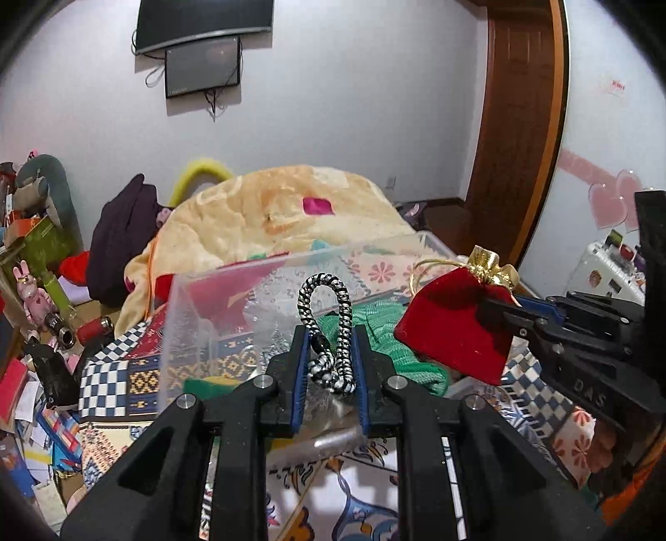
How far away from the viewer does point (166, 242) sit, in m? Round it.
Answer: Around 0.56 metres.
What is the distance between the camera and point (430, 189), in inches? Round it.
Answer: Around 79 inches.
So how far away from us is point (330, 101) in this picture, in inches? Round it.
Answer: Around 50 inches.
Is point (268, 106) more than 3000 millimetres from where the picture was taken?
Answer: No.
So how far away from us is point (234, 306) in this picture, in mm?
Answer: Around 228 millimetres.
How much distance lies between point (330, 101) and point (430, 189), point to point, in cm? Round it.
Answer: Around 117 centimetres.
